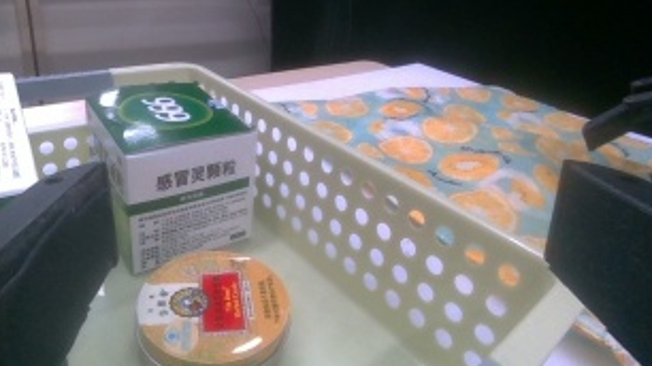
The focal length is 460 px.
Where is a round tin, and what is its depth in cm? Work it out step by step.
Pixel: (214, 305)
Opposite edges: (139, 325), (288, 325)
Size in pixels = 288 - 139 = 149 px
Real size ≈ 6.5 cm
Depth = focal length × real size / size in pixels = 460 × 6.5 / 149 = 20.1 cm
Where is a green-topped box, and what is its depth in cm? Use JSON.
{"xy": [177, 145], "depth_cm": 23.7}
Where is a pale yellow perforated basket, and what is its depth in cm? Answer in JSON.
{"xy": [427, 301], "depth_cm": 21.4}
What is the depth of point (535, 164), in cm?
42.8
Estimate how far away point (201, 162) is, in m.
0.247
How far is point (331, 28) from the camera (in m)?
1.558
